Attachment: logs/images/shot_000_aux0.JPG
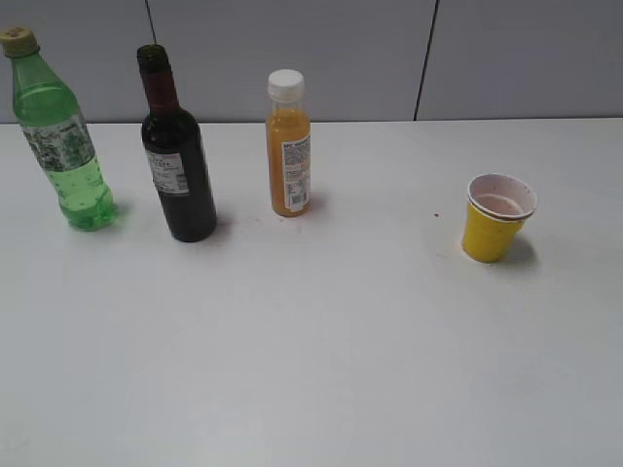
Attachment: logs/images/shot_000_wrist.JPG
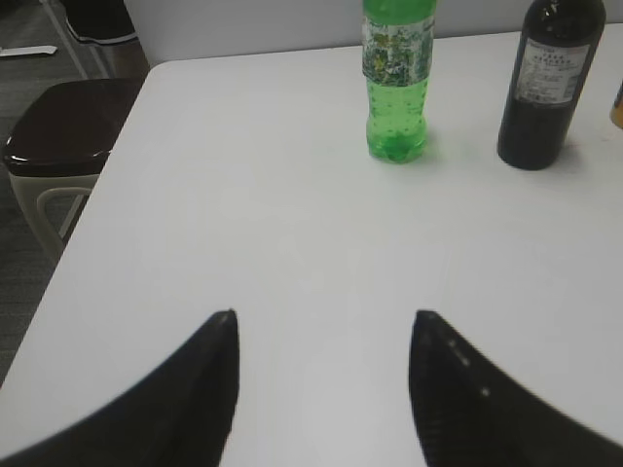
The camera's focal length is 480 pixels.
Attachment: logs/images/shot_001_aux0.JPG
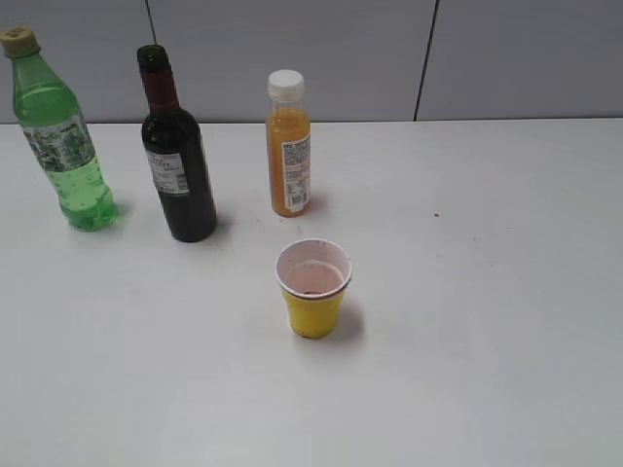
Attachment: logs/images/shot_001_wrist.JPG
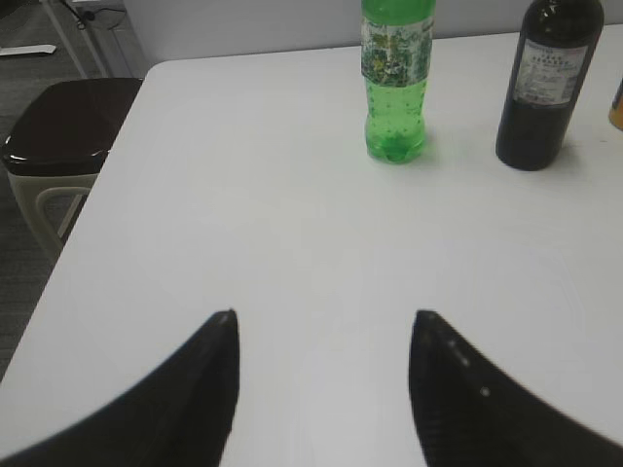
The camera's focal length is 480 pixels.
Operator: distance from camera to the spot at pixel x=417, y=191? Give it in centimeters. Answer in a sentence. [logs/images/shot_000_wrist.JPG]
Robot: The camera depth at the spot at pixel x=417, y=191 is 42.3 centimetres.
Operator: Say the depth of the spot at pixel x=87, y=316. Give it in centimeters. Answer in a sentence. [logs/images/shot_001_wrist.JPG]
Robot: The spot at pixel x=87, y=316 appears at a camera distance of 36.7 centimetres.
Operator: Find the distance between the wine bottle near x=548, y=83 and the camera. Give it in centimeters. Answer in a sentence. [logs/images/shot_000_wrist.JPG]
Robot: The distance from the camera to the wine bottle near x=548, y=83 is 36.7 centimetres.
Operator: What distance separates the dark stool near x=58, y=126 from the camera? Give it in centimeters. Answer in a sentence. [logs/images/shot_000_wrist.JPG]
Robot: The dark stool near x=58, y=126 sits 77.0 centimetres from the camera.
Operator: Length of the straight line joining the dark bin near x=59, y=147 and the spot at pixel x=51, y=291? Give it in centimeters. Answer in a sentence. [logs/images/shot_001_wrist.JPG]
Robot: The distance of the dark bin near x=59, y=147 from the spot at pixel x=51, y=291 is about 42.0 centimetres.
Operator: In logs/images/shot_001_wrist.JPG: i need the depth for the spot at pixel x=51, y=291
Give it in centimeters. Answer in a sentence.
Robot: The distance from the camera to the spot at pixel x=51, y=291 comes out to 38.5 centimetres.
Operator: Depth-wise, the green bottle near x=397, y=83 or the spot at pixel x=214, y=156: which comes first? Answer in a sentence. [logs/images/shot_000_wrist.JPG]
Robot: For the green bottle near x=397, y=83 versus the spot at pixel x=214, y=156, closer to the camera is the green bottle near x=397, y=83.
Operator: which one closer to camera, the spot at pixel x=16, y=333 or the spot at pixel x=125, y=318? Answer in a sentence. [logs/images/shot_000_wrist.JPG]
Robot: When the spot at pixel x=16, y=333 and the spot at pixel x=125, y=318 are compared by distance to the camera, the closer is the spot at pixel x=125, y=318.
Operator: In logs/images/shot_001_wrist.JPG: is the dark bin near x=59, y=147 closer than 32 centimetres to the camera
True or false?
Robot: False
